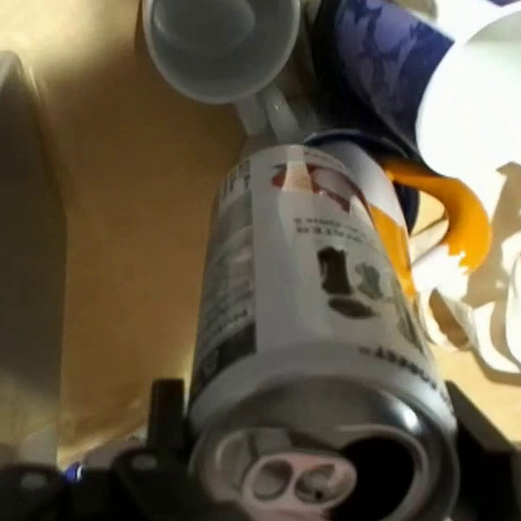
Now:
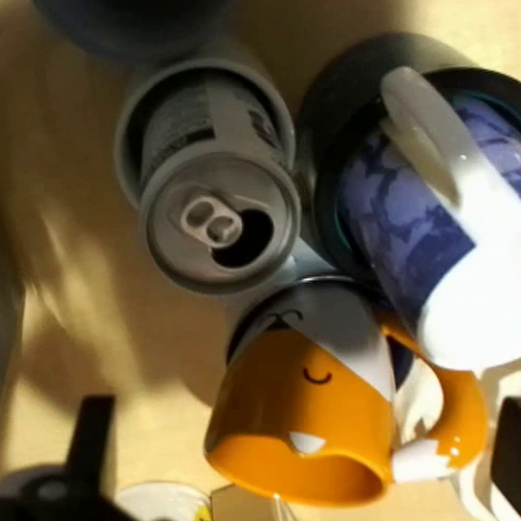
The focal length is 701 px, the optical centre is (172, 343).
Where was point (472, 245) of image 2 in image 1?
[451, 42]
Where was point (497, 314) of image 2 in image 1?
[483, 120]
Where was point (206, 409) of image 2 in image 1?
hidden
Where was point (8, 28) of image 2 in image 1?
out of view
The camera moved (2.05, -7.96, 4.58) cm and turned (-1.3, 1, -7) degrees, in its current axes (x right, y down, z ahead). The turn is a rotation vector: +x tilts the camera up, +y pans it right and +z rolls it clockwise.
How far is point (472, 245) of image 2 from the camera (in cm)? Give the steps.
In image 1: (451, 42)
Lens distortion: small
Without the rotation = (451, 42) rotated by (1.3, -1, 7) degrees = (475, 61)
Shift in y = 61 - 245 = -184 px
Pixels from centre = 61 - 343 = -282 px
Depth = (focal length · move down - pixels from centre · move ahead) / shift = (701 · (-7.96) - (-282) · 4.58) / (-184) = (-5579.96 - (-1291.56)) / (-184) = -4288.4 / (-184) = 23.3 cm
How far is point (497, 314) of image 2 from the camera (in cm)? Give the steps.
In image 1: (483, 120)
Lens distortion: small
Without the rotation = (483, 120) rotated by (1.3, -1, 7) degrees = (496, 143)
Shift in y = 143 - 314 = -171 px
Pixels from centre = 143 - 343 = -200 px
Depth = (focal length · move down - pixels from centre · move ahead) / shift = (701 · (-7.96) - (-200) · 4.58) / (-171) = (-5579.96 - (-916)) / (-171) = -4663.96 / (-171) = 27.3 cm
